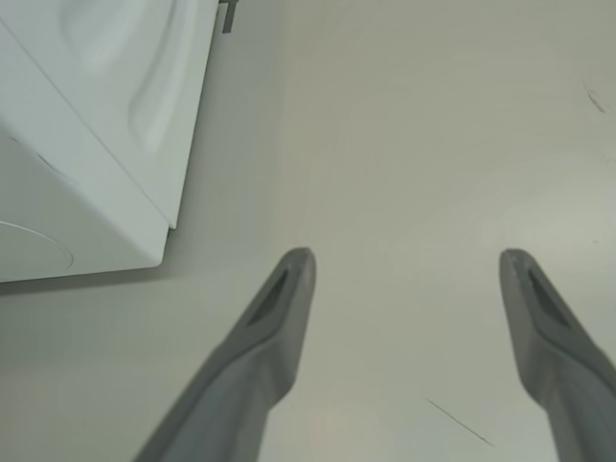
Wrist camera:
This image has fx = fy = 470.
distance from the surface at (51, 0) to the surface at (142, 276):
25.4 centimetres
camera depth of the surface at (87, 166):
38.0 centimetres
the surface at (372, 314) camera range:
43.6 centimetres
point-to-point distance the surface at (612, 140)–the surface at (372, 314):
34.0 centimetres
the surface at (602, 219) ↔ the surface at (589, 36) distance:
30.2 centimetres
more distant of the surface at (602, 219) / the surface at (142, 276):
the surface at (142, 276)
